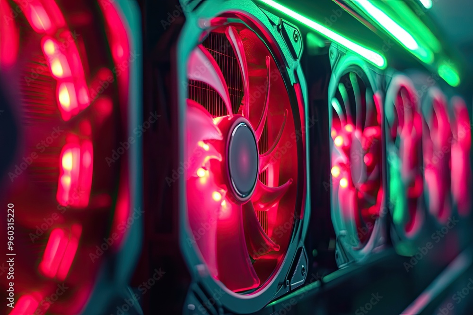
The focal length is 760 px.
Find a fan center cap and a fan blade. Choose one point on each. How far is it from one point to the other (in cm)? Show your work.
Fan center cap: at (243, 160), depth ≈ 36.3 cm
Fan blade: at (203, 219), depth ≈ 34.2 cm
Gap in the image plane ≈ 3.2 cm
Depth gap = 36.3 − 34.2 = 2.1 cm
Distance = √(gap in the image plane² + depth gap²) = √(3.2² + 2.1²) = 3.8 cm
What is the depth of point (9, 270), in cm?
26.9
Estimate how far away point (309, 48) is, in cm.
44.2
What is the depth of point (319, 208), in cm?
44.3
